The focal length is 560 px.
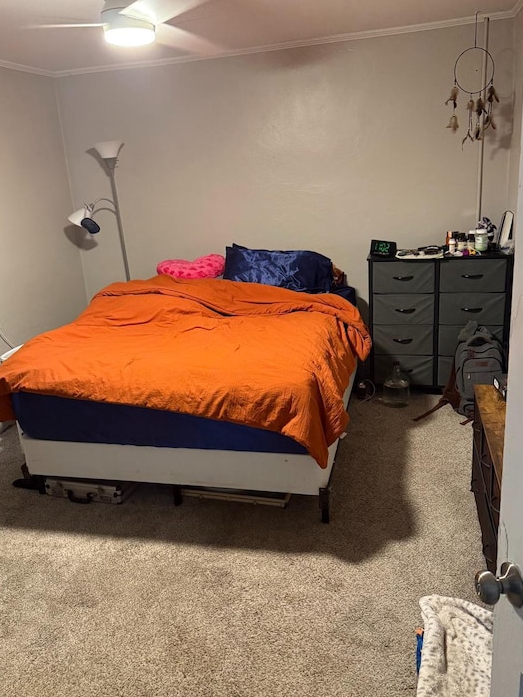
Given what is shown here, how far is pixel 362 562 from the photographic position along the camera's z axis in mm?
2221

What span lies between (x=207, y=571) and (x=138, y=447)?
0.61 meters

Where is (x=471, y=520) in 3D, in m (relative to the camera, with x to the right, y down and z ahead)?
(0.89, 0.73, 2.43)

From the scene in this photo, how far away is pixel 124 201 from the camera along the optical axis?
4279 millimetres

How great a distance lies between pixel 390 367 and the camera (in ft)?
12.5

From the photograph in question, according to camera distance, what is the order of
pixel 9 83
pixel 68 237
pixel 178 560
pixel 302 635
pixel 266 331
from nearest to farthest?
pixel 302 635 < pixel 178 560 < pixel 266 331 < pixel 9 83 < pixel 68 237

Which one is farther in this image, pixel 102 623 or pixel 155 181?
pixel 155 181

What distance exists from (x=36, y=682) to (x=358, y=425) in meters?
2.15

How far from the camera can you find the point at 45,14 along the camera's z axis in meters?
2.70

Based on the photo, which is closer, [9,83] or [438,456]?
[438,456]

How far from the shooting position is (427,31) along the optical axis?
3490 mm

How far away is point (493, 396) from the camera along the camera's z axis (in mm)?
2283

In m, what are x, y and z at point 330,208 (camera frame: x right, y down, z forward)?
(0.48, -0.98, 3.94)

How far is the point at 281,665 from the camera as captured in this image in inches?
69.9

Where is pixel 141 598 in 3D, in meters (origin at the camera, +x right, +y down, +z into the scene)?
(-0.44, 0.92, 2.09)

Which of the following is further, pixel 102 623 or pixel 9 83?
pixel 9 83

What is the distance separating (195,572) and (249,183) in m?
2.76

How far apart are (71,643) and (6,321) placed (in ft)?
7.70

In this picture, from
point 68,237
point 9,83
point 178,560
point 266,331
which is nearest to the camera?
point 178,560

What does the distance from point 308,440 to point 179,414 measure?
22.1 inches

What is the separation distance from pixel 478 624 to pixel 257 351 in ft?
4.61

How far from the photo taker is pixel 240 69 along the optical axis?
150 inches

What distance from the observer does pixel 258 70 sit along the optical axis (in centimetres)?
379
